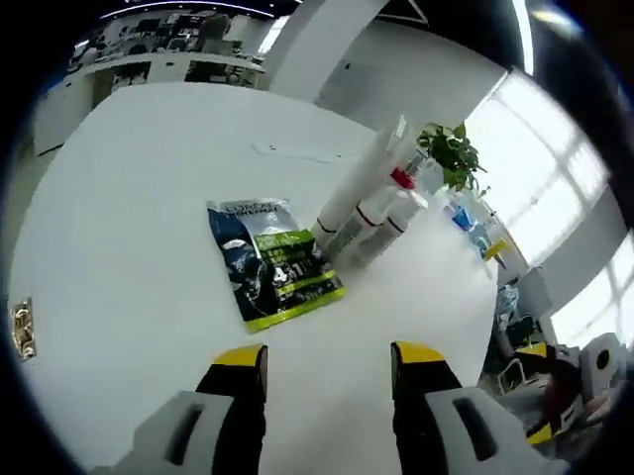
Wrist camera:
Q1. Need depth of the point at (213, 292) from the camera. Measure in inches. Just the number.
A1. 6.5

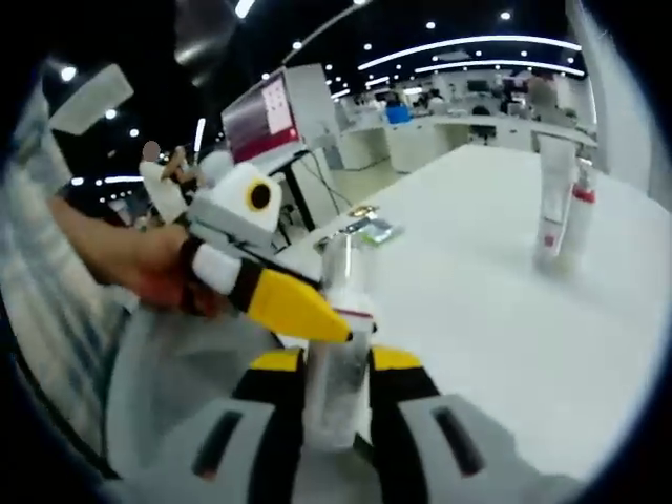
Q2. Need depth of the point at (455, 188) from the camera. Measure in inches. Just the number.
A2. 20.0

